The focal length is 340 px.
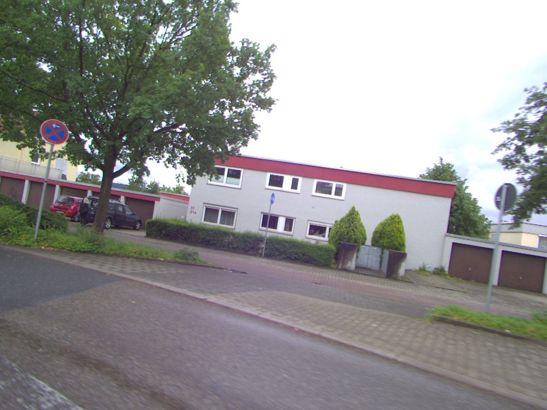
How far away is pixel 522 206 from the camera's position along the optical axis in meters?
8.73

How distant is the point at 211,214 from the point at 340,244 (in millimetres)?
9704

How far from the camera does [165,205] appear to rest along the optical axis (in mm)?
24436

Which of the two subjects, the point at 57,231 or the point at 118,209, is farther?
the point at 118,209

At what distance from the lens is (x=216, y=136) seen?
10.8 m

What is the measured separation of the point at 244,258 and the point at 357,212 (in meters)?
7.19

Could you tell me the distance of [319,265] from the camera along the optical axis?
16.8 metres

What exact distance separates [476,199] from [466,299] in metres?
17.7

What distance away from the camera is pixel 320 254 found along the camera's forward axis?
54.8ft

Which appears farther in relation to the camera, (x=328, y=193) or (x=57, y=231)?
(x=328, y=193)

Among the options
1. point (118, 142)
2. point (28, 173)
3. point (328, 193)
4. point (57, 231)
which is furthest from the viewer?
point (28, 173)

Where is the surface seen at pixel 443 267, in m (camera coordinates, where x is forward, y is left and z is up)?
(19.85, -10.13, -3.56)

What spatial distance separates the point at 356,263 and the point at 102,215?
37.2 ft

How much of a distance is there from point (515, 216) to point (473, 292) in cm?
715

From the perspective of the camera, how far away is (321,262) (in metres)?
16.7

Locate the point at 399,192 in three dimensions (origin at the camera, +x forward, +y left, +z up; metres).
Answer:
(20.96, -7.83, 0.74)

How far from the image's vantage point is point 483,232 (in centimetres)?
2791

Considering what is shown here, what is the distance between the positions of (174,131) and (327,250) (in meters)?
9.01

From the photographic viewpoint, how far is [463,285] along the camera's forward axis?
17479mm

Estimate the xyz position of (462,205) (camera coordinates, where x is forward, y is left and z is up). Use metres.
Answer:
(26.77, -15.09, -0.08)

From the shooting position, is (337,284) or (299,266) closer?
(337,284)

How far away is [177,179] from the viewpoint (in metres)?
16.1

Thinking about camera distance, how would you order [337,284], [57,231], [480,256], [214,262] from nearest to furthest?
1. [57,231]
2. [337,284]
3. [214,262]
4. [480,256]
